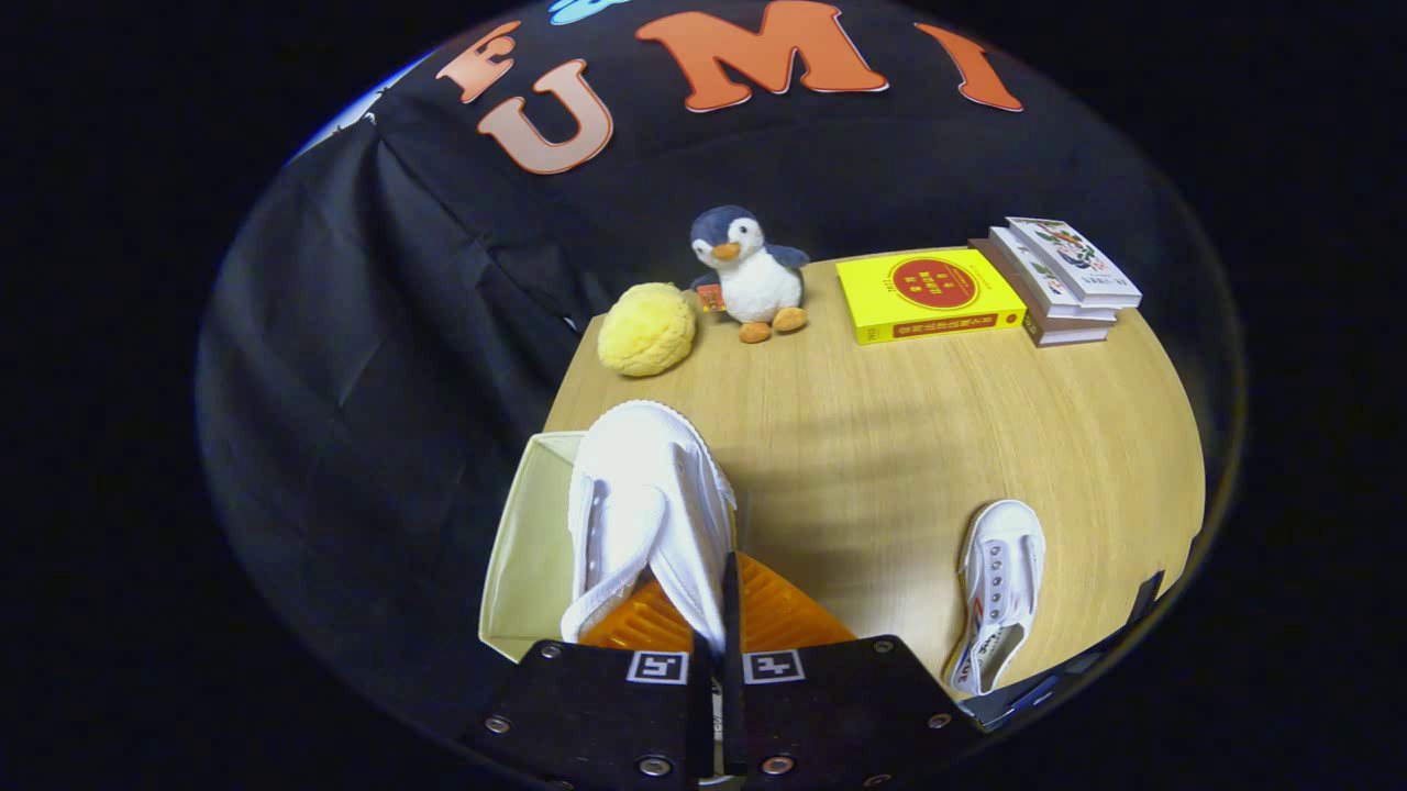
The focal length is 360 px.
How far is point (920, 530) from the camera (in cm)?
30.5
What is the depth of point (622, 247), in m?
0.776
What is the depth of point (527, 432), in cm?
101.2
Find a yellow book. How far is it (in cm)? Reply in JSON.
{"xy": [930, 292], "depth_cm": 42.5}
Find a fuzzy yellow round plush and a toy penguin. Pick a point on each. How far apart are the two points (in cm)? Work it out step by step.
Fuzzy yellow round plush: at (646, 327), depth ≈ 50.2 cm
Toy penguin: at (760, 267), depth ≈ 46.5 cm
Gap across the image ≈ 18.5 cm
Depth gap = 50.2 − 46.5 = 3.7 cm
Total distance = √(gap across the image² + depth gap²) = √(18.5² + 3.7²) = 18.9 cm
